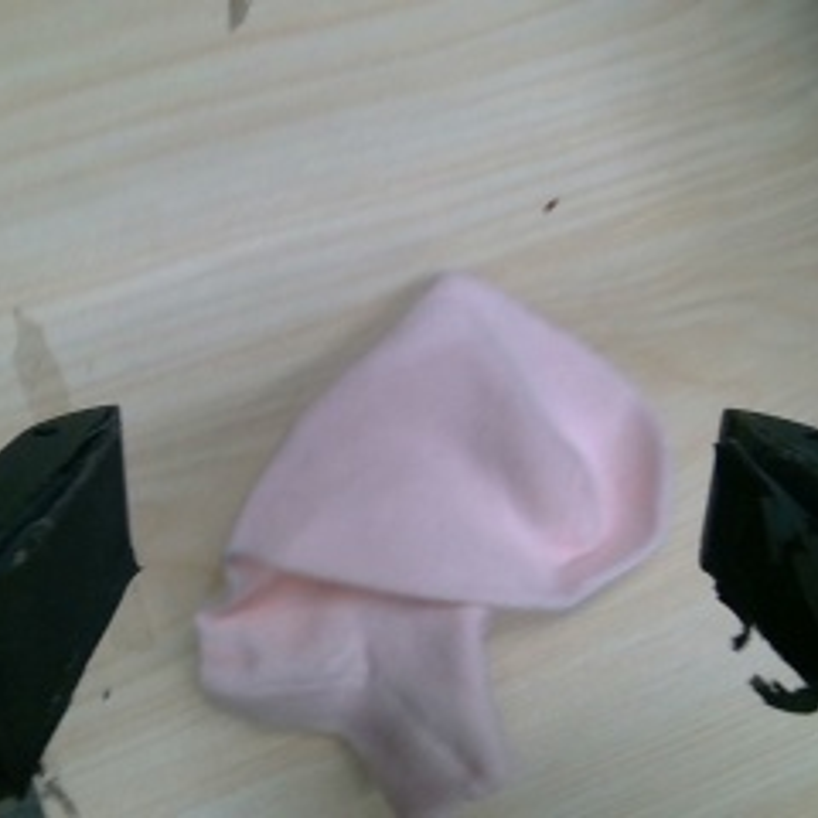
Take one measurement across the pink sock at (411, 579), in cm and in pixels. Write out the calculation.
True size ≈ 11.9 cm
Opposite edges: (311, 730), (572, 338)
Apparent size = √((572 − 311)² + (730 − 338)²) = 471 px
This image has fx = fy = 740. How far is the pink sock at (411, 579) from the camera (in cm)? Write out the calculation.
Distance = focal length × true size / apparent size = 740 × 11.9 / 471 = 18.7 cm
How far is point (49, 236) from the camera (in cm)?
19.2
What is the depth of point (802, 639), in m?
0.08
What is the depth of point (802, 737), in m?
0.19
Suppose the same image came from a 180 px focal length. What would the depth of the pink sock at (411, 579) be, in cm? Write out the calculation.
Distance = focal length × true size / apparent size = 180 × 11.9 / 471 = 4.5 cm
